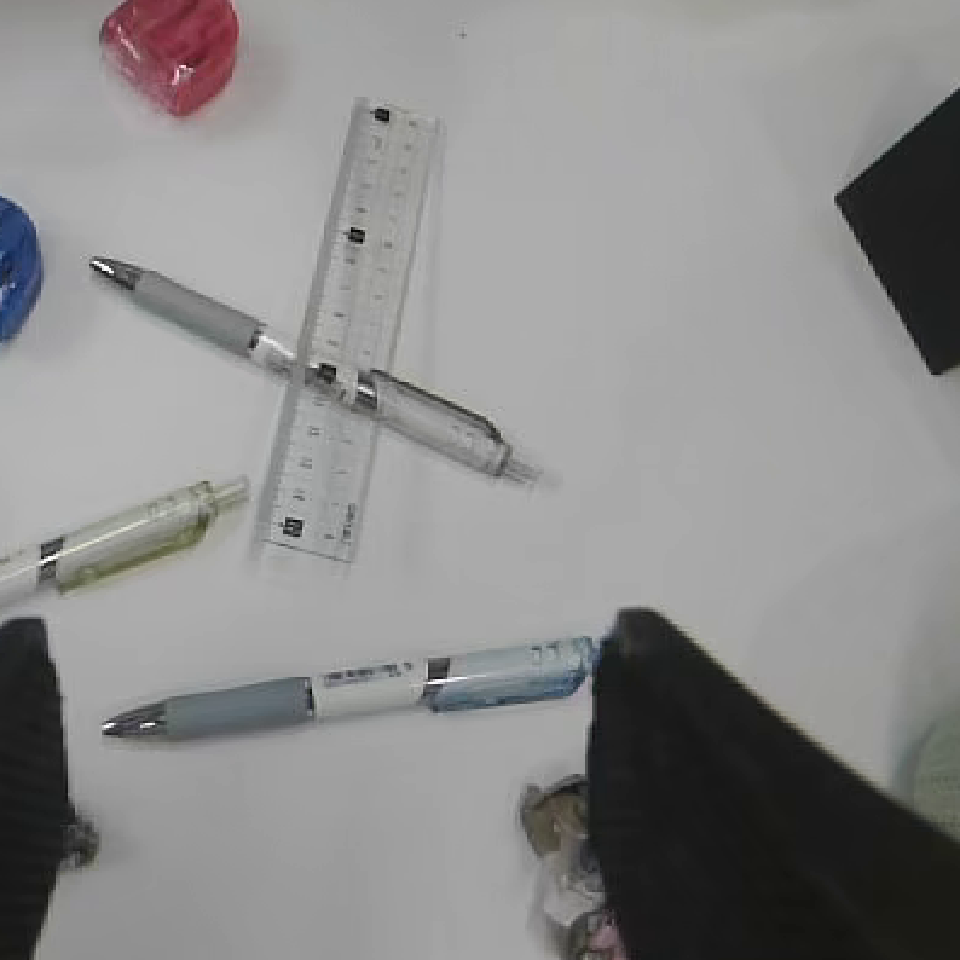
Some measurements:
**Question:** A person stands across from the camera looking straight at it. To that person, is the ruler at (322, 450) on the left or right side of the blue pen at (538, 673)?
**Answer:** Right

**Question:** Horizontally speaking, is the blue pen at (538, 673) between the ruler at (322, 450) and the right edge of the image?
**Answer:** Yes

